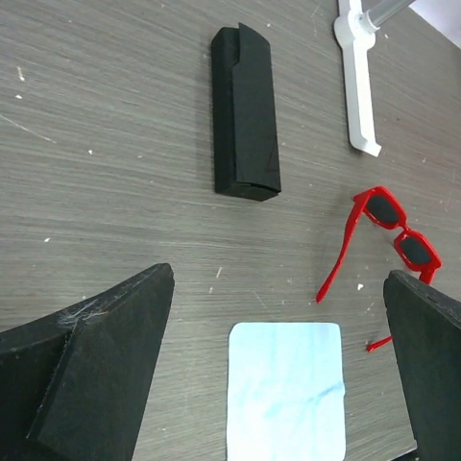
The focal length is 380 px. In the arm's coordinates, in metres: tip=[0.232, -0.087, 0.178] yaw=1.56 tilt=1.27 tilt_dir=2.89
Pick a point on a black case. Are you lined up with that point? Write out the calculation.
Black case: pixel (243, 98)
Going straight down, the gripper lands at: (139, 308)
Offset right in the image ~ 0.057 m
Offset up in the image ~ 0.186 m
Image right, in the arm's axes = (cos(yaw), sin(yaw)) = (cos(1.56), sin(1.56)) = (0.011, 1.000)
Image up, in the arm's axes = (-sin(yaw), cos(yaw)) = (-1.000, 0.011)
Move = offset right * image right + offset up * image up = 0.057 * (0.011, 1.000) + 0.186 * (-1.000, 0.011) = (-0.185, 0.059) m
New position = tip + move = (0.232, -0.087) + (-0.185, 0.059) = (0.047, -0.028) m
Distance to move = sqrt((-0.185)**2 + 0.059**2) = 0.194 m
Lined up (within 0.02 m)? 0.194 >= 0.02, so no
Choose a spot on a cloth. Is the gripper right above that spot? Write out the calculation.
Cloth: pixel (286, 389)
Going straight down, the gripper lands at: (139, 308)
Offset right in the image ~ 0.143 m
Offset up in the image ~ -0.063 m
Image right, in the arm's axes = (cos(yaw), sin(yaw)) = (cos(1.56), sin(1.56)) = (0.011, 1.000)
Image up, in the arm's axes = (-sin(yaw), cos(yaw)) = (-1.000, 0.011)
Move = offset right * image right + offset up * image up = 0.143 * (0.011, 1.000) + (-0.063) * (-1.000, 0.011) = (0.065, 0.142) m
New position = tip + move = (0.232, -0.087) + (0.065, 0.142) = (0.297, 0.055) m
Distance to move = sqrt(0.065**2 + 0.142**2) = 0.156 m
Lined up (within 0.02 m)? 0.156 >= 0.02, so no
